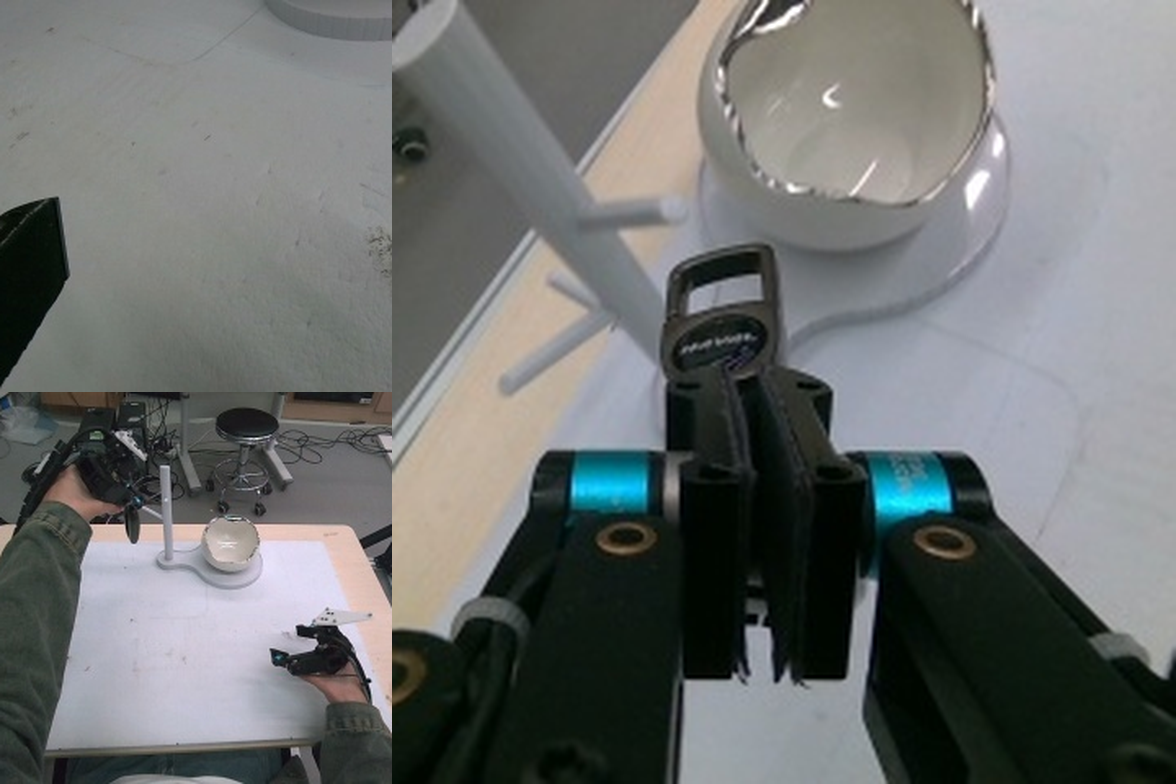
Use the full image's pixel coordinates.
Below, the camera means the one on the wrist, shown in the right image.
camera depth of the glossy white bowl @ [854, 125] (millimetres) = 399
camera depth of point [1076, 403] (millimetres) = 356
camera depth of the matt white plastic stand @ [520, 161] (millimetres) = 162
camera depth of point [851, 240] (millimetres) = 334
